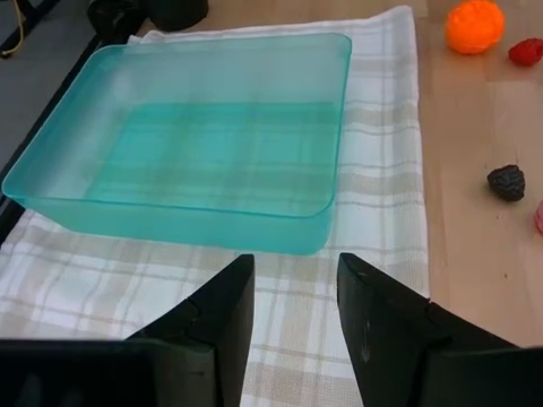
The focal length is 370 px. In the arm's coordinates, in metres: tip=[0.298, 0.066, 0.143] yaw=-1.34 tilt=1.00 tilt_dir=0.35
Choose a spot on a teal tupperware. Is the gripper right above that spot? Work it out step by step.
Teal tupperware: pixel (182, 152)
Where the gripper would land: (325, 378)
Offset right in the image ≈ -0.117 m
Offset up in the image ≈ 0.206 m
Image right, in the arm's axes = (cos(yaw), sin(yaw)) = (cos(-1.34), sin(-1.34)) = (0.229, -0.973)
Image up, in the arm's axes = (-sin(yaw), cos(yaw)) = (0.973, 0.229)
Move = offset right · image right + offset up · image up = -0.117 · (0.229, -0.973) + 0.206 · (0.973, 0.229) = (0.174, 0.161) m
New position = tip + move = (0.298, 0.066) + (0.174, 0.161) = (0.472, 0.227) m
Distance to move = √(0.174² + 0.161²) = 0.237 m
Lined up (within 0.02 m)? 0.237 ≥ 0.02, so no
